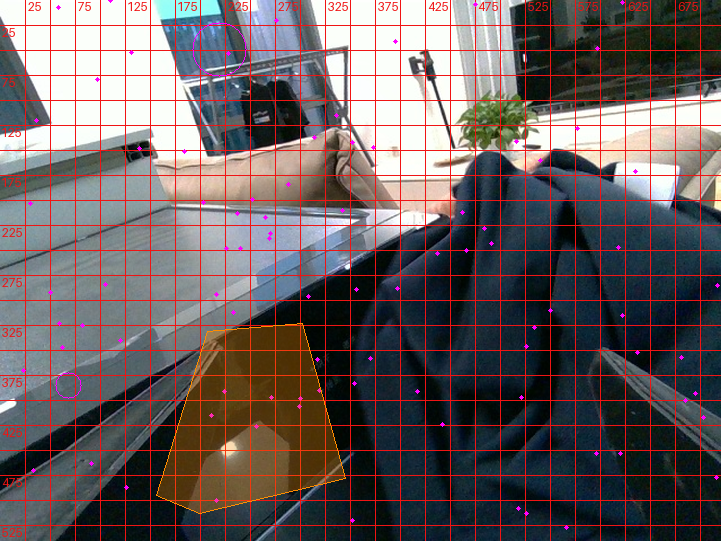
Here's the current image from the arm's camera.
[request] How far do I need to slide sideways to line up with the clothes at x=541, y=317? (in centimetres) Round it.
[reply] Something like 6 cm right.
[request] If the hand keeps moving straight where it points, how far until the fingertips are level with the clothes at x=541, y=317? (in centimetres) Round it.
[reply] Around 7 cm to go.
